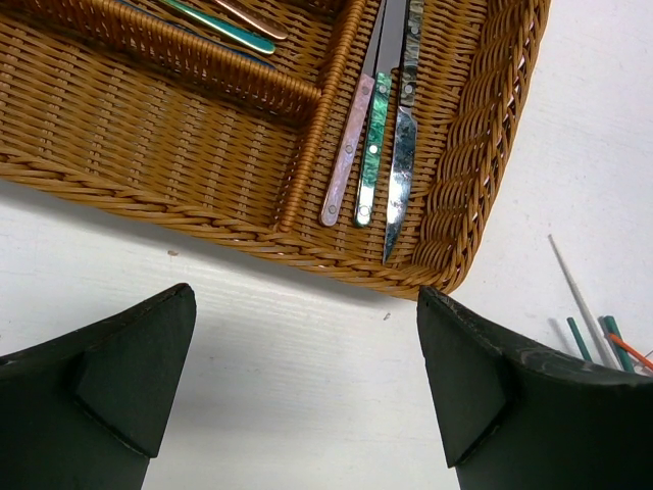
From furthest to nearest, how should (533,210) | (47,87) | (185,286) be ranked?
(533,210), (47,87), (185,286)

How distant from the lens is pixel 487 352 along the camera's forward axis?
85mm

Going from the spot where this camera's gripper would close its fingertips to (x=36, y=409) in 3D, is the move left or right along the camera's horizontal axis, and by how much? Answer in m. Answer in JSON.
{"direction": "left", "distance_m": 0.043}

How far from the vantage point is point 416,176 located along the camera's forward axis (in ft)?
1.026

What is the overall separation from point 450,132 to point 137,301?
26.5cm

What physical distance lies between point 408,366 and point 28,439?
0.955 feet

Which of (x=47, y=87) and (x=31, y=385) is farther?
(x=47, y=87)

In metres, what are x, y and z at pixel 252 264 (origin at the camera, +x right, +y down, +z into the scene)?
(-0.048, 0.012, 0.292)

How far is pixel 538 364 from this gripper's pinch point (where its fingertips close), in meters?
0.088

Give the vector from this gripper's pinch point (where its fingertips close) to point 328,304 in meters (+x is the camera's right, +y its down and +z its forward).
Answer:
(0.012, 0.026, 0.157)

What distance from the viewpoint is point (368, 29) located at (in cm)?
30.0

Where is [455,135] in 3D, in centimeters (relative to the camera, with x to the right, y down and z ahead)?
(10.6, -8.8, 30.9)

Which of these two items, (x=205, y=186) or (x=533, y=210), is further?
(x=533, y=210)

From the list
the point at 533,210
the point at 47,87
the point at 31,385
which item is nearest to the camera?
the point at 31,385

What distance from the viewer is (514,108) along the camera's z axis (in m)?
0.274

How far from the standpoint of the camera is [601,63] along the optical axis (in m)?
0.365

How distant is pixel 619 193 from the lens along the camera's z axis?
372 millimetres

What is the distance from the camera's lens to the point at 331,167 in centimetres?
29.4

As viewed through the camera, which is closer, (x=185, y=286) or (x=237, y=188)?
(x=185, y=286)

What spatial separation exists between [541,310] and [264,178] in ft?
0.876

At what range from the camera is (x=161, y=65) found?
0.263 meters

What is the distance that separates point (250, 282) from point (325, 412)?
0.117 meters

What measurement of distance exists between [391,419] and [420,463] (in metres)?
0.049

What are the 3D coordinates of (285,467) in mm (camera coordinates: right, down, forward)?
(-25, 165, 301)

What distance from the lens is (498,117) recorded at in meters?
0.273

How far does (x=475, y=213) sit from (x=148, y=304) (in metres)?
0.220

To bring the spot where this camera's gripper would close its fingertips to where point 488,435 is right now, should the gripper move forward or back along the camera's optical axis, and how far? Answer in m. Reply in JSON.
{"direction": "back", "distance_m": 0.064}
